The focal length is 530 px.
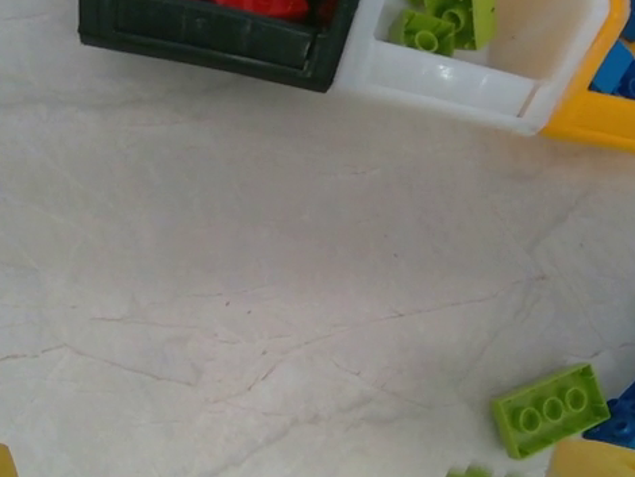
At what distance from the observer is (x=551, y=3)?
29.4cm

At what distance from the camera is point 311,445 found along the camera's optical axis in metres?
0.252

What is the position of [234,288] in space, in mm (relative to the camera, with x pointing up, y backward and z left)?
(-25, -258, 41)

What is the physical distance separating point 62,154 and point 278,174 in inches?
4.21

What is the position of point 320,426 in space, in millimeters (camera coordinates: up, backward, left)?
(-92, -255, -2)

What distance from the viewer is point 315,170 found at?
28.7cm

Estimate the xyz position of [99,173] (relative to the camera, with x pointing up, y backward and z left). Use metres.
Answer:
(0.031, -0.250, 0.105)

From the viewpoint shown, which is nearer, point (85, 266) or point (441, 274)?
point (85, 266)

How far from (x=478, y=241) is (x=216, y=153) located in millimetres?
155

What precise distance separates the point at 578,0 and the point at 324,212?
16.2 cm

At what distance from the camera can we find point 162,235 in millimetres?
253

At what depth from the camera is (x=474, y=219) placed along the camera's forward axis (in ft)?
1.026

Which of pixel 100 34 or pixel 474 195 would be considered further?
pixel 474 195

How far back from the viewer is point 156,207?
0.255 meters

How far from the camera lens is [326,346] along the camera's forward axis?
0.266m

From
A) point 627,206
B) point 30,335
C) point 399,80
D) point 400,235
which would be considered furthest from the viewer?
point 627,206

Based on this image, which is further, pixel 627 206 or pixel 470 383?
pixel 627 206

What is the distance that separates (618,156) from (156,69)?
292 millimetres

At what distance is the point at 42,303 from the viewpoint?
22.8cm

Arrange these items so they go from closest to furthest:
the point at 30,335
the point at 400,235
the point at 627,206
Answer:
1. the point at 30,335
2. the point at 400,235
3. the point at 627,206

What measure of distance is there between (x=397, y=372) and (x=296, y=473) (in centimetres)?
7.3

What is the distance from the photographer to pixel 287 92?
293 mm

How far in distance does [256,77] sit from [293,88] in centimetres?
3.7
